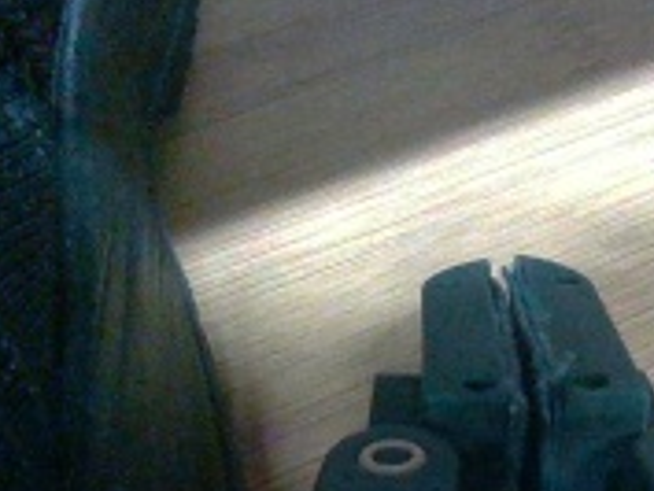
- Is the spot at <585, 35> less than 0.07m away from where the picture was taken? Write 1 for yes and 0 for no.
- 0
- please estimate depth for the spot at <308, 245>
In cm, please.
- ~13.1cm
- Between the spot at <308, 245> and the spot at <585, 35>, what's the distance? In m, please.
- ~0.069m
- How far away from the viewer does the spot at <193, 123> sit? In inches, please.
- ~6.0in
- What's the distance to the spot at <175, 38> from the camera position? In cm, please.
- ~15.5cm
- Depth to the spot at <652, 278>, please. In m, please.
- ~0.118m
